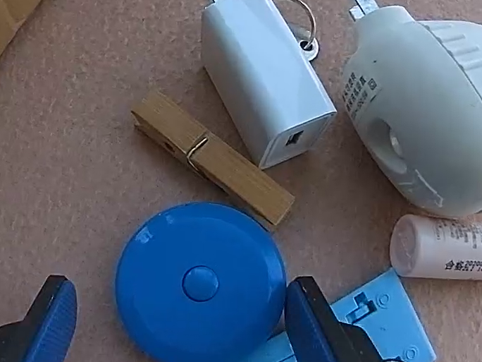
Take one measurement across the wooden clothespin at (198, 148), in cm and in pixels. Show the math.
Physical span ~ 5.9 cm
Endpoints: (136, 101), (286, 214)
Span in the image = sqrt((286 - 136)**2 + (214 - 101)**2) = 188 px
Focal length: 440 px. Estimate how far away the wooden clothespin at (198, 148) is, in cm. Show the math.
Depth = focal length * physical span / span in the image = 440 * 5.9 / 188 = 13.8 cm
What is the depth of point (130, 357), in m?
0.127
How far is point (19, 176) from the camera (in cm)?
14.5
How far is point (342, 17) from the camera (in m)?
0.164
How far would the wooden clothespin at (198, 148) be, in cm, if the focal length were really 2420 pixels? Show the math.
Depth = focal length * physical span / span in the image = 2420 * 5.9 / 188 = 75.9 cm
